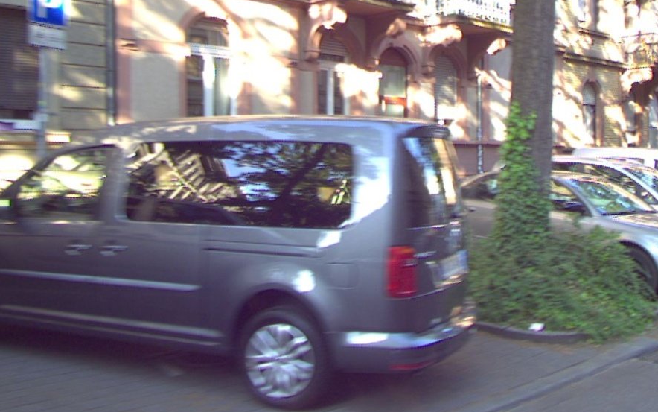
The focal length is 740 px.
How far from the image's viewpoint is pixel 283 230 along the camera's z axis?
4664mm

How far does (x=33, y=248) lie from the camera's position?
554 centimetres

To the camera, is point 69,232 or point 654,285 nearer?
point 69,232

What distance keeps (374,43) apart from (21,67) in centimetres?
767

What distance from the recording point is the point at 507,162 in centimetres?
774

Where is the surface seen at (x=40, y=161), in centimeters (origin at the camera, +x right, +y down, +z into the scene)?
(-223, -33, 565)

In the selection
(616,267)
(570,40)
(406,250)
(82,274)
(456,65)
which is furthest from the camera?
(570,40)

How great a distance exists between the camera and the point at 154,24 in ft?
40.4

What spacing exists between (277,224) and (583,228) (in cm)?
537

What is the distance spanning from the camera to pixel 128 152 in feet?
17.3

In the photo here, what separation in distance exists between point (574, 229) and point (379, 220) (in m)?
5.12

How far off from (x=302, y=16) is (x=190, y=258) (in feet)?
34.8

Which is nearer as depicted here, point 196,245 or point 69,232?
point 196,245

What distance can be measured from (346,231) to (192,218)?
1.10 meters

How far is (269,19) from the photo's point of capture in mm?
14022

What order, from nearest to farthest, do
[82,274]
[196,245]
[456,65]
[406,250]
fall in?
[406,250]
[196,245]
[82,274]
[456,65]

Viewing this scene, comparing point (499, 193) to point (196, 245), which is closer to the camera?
point (196, 245)

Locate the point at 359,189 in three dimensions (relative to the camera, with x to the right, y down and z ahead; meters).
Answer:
(0.18, -0.10, 4.48)

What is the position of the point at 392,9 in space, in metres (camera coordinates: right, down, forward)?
(1.34, -4.02, 15.53)

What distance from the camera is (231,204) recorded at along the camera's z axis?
4929 millimetres

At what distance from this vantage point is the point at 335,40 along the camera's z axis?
15759 mm

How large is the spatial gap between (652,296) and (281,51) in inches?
327

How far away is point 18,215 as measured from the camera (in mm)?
5630
